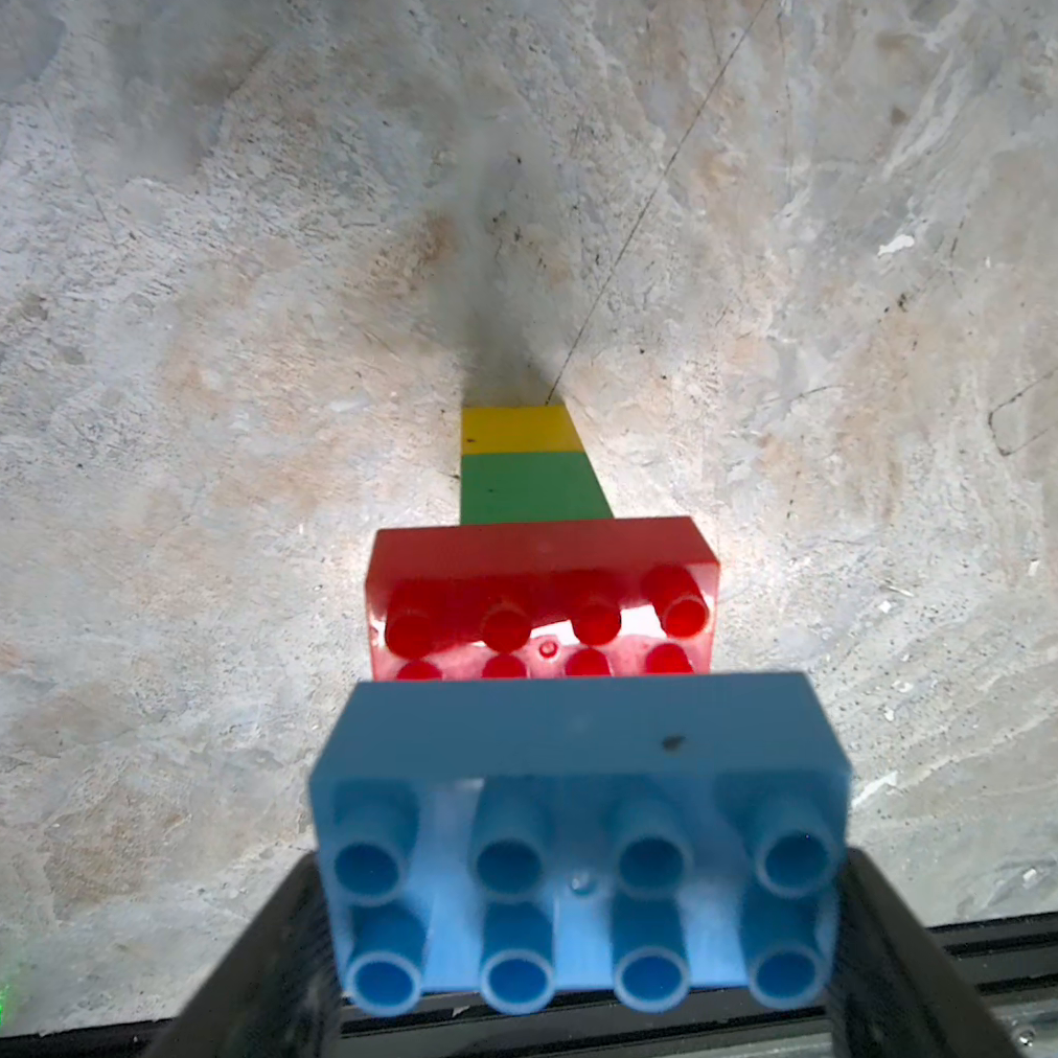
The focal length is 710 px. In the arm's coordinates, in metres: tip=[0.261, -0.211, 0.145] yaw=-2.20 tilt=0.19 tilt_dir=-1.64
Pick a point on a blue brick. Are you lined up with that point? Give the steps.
Blue brick: pixel (575, 740)
Where the gripper would land: (585, 878)
Offset right in the image ≈ -0.001 m
Offset up in the image ≈ 0.023 m
Image right, in the arm's axes = (cos(yaw), sin(yaw)) = (cos(-2.20), sin(-2.20)) = (-0.589, -0.808)
Image up, in the arm's axes = (-sin(yaw), cos(yaw)) = (0.808, -0.589)
Move = offset right * image right + offset up * image up = -0.001 * (-0.589, -0.808) + 0.023 * (0.808, -0.589) = (0.019, -0.013) m
New position = tip + move = (0.261, -0.211) + (0.019, -0.013) = (0.280, -0.224) m
Length of the move = sqrt(0.019^2 + (-0.013)^2) = 0.023 m
Lined up (within 0.02 m)? 0.023 >= 0.02, so no
